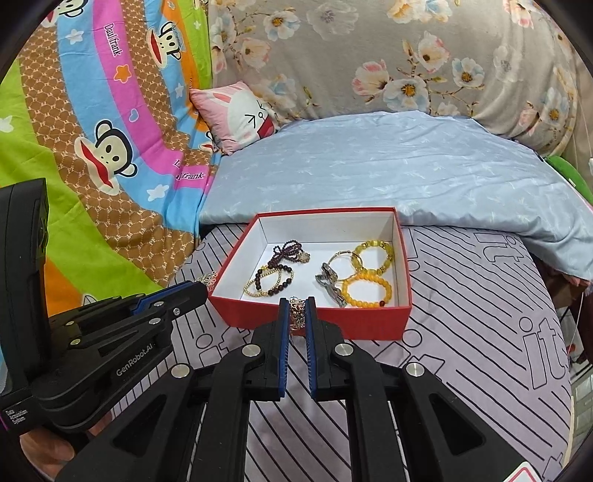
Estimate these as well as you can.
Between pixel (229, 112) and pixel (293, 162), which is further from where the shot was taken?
Pixel (229, 112)
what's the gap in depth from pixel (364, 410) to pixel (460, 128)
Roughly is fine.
66 centimetres
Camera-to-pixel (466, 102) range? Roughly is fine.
68 centimetres
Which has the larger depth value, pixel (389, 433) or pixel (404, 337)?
Pixel (404, 337)
